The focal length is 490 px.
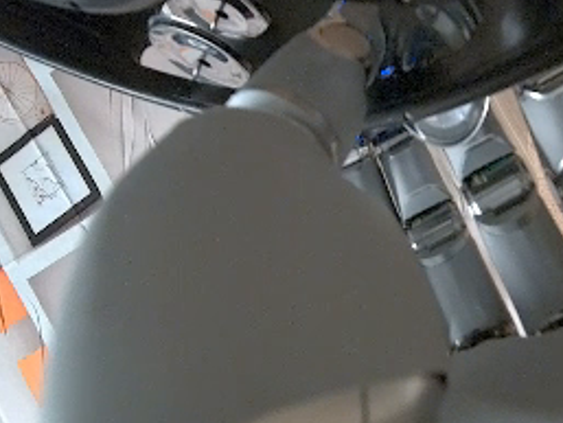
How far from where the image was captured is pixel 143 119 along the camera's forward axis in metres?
0.626

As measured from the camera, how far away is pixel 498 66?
95 millimetres

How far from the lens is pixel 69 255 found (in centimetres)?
65.0

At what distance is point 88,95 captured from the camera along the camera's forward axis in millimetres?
641

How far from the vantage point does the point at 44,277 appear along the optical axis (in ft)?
2.153

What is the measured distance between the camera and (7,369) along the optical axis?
2.192 feet

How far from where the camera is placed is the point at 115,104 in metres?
0.634

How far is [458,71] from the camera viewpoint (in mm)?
101
